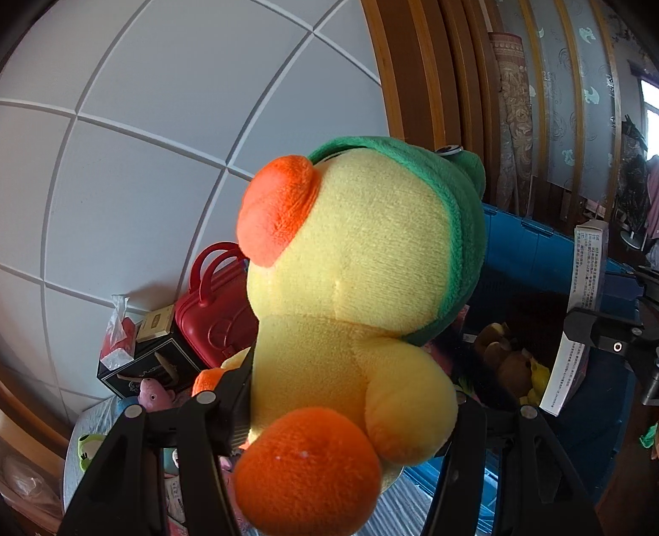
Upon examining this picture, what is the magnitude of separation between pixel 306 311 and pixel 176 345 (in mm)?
581

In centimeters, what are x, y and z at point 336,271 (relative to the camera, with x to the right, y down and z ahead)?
(0.2, 0.1, 7.7)

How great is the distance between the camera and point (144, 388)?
0.47 meters

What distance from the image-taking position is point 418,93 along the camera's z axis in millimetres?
551

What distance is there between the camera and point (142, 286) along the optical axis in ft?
1.75

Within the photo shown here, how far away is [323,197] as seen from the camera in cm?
8.2

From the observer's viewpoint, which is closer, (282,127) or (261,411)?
(261,411)

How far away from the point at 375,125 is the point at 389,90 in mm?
134

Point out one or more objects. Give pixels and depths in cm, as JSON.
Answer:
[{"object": "plush duck", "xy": [355, 290], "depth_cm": 7.5}]

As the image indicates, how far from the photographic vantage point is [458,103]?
22.44 inches

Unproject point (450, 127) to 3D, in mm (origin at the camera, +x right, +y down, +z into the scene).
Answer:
(339, -399, 599)

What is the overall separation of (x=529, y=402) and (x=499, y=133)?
898 mm

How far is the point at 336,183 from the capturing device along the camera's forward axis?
3.26 inches

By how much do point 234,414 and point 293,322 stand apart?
0.115 feet

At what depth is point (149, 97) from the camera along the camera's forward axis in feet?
1.21

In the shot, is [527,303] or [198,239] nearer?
[527,303]

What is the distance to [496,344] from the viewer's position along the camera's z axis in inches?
14.35
